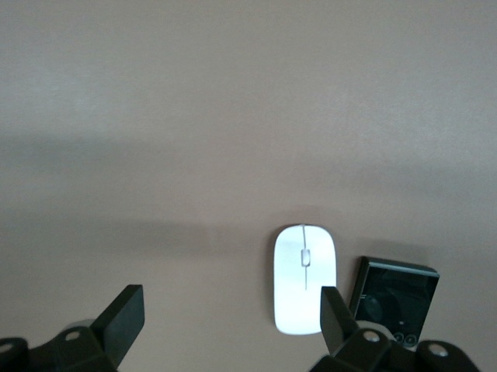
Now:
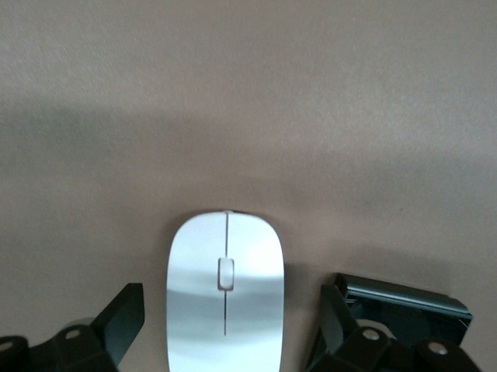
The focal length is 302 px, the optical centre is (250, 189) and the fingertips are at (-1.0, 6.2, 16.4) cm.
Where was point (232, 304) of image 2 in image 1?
[309, 273]
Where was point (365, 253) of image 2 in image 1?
[377, 244]
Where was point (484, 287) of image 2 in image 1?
[447, 259]
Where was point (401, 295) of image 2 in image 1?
[400, 266]
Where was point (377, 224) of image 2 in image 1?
[383, 227]
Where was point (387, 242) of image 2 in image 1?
[390, 237]
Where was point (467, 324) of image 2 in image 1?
[437, 280]
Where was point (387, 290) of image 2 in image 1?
[391, 263]
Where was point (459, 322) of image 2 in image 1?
[431, 279]
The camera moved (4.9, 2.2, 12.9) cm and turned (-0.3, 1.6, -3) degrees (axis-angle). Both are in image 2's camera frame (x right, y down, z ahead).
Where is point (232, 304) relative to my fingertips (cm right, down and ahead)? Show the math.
Match in image 1: (309, 273)
Lens distortion: small
Without the rotation = (309, 273) rotated by (0.3, -1.6, 3) degrees = (296, 274)
Parallax in x = 296 - 232 = 64 px
Pixels from centre = 296 - 250 = 46 px
Depth = (focal length * move right - pixels from centre * move ahead) / parallax = (302 * 4.9 - 46 * 12.9) / 64 = (1479.8 - 593.4) / 64 = 886.4 / 64 = 13.8 cm
Right of the camera = (x - centre x) * depth / focal length = (232 - 250) * 13.8 / 302 = -0.8 cm
Down from the camera = (y - centre y) * depth / focal length = (304 - 189) * 13.8 / 302 = 5.3 cm
From the fingertips = (right, down, depth) - fingertips = (-0.8, 5.3, 13.8) - (-1.0, 6.2, 16.4) = (0.2, -0.9, -2.6) cm
If I closed now, would that point be between the fingertips? maybe
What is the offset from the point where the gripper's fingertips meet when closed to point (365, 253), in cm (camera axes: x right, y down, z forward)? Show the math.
Match in image 1: (377, 244)
Lens distortion: small
Without the rotation = (377, 244) rotated by (0.3, -1.6, 3) degrees = (364, 248)
Parallax in y = 248 - 253 = -5 px, too small to triangulate
Estimated depth ~ 16.1 cm
Right of the camera = (x - centre x) * depth / focal length = (365 - 250) * 16.1 / 302 = 6.1 cm
Down from the camera = (y - centre y) * depth / focal length = (253 - 189) * 16.1 / 302 = 3.4 cm
From the fingertips = (right, down, depth) - fingertips = (6.1, 3.4, 16.1) - (-1.0, 6.2, 16.4) = (7.1, -2.8, -0.3) cm
If I closed now, would that point be between the fingertips? no
